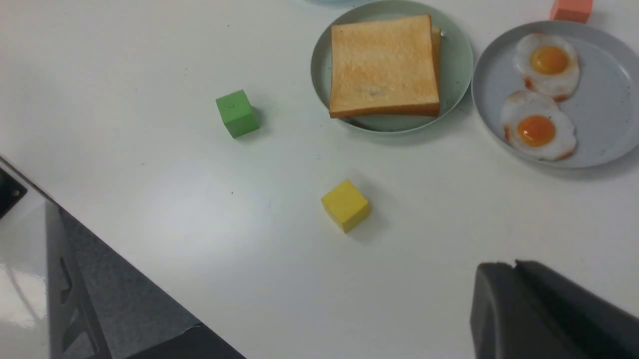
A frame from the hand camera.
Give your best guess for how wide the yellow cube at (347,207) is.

About 3.8 centimetres.

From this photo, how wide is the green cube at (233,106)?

Somewhere near 3.5 centimetres.

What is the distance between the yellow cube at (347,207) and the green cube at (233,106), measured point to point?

They're about 17.9 centimetres apart.

